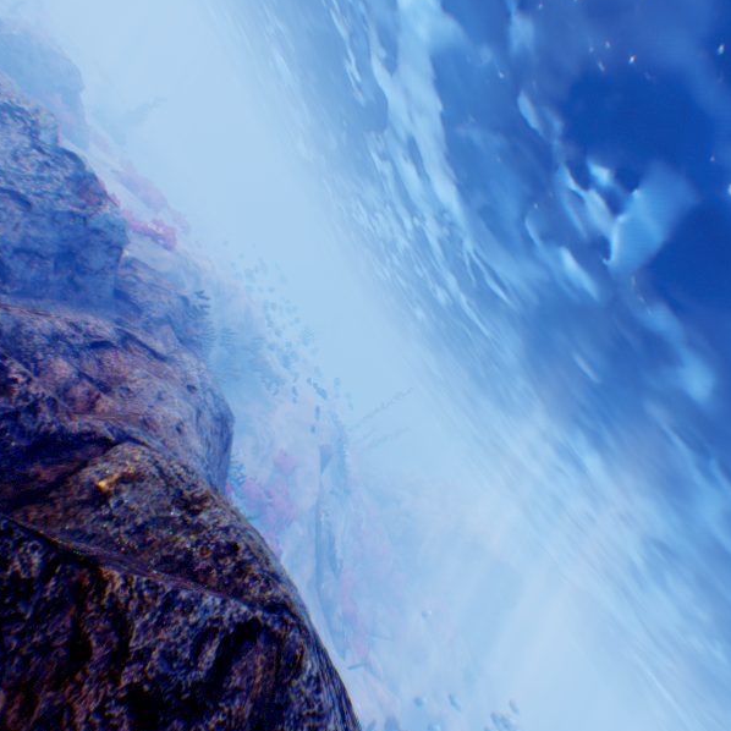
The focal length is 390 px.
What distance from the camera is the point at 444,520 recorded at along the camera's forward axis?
34219 mm

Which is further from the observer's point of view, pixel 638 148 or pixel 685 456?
pixel 685 456

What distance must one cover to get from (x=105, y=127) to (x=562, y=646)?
10265cm

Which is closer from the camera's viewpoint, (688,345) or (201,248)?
(688,345)

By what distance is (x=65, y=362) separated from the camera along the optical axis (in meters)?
3.86

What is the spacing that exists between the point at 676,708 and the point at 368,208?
38.0 m

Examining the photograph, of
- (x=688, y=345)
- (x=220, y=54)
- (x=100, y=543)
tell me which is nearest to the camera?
(x=100, y=543)

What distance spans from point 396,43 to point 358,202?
53.2 ft

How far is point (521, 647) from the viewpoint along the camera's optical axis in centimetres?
5507

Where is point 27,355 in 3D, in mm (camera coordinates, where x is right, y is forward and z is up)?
(-3183, 3659, 100)

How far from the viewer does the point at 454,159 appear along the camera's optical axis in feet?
41.7

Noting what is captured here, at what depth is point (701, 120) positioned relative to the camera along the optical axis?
5.74m

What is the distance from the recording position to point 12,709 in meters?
1.15

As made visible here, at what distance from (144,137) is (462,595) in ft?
187

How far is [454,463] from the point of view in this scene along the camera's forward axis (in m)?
73.7

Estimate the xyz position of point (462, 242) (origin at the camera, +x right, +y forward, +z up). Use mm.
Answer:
(3914, 15714, 4967)

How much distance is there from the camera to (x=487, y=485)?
48.9m

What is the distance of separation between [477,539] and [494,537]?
11.4 meters

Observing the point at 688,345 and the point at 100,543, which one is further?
the point at 688,345

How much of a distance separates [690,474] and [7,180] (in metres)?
16.2

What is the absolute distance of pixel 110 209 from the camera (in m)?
7.11

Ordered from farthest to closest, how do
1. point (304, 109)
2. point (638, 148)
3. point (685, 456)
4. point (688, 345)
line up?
point (304, 109), point (685, 456), point (688, 345), point (638, 148)

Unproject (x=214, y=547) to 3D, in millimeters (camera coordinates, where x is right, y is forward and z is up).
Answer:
(-774, 2015, -927)
